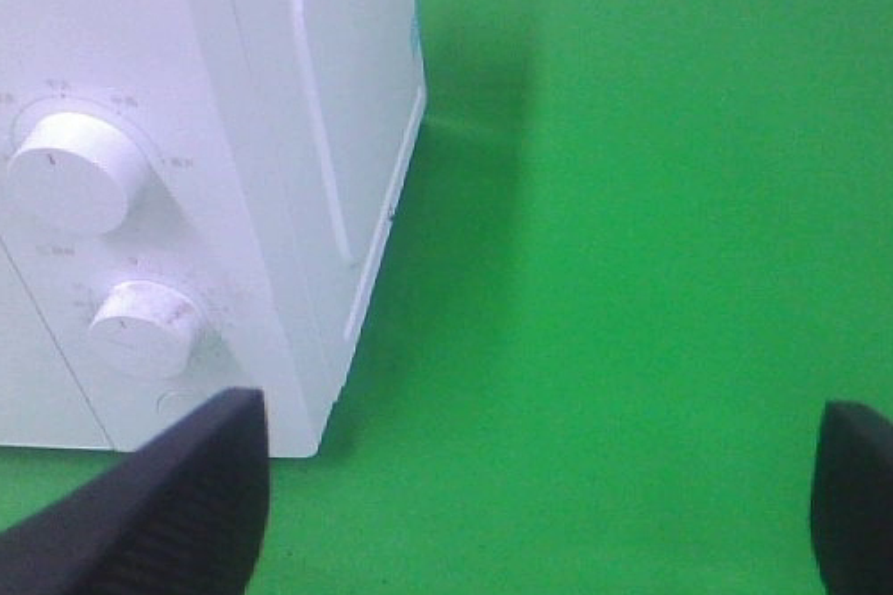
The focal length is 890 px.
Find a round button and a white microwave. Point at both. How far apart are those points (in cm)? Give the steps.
Round button: at (75, 172), depth ≈ 27.4 cm
White microwave: at (202, 92), depth ≈ 27.3 cm
Gap in the image plane ≈ 4.6 cm
Depth gap = 27.4 − 27.3 = 0.1 cm
Distance = √(gap in the image plane² + depth gap²) = √(4.6² + 0.1²) = 4.6 cm
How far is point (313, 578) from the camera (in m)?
0.376
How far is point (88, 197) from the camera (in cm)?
28.1
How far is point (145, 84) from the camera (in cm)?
27.2
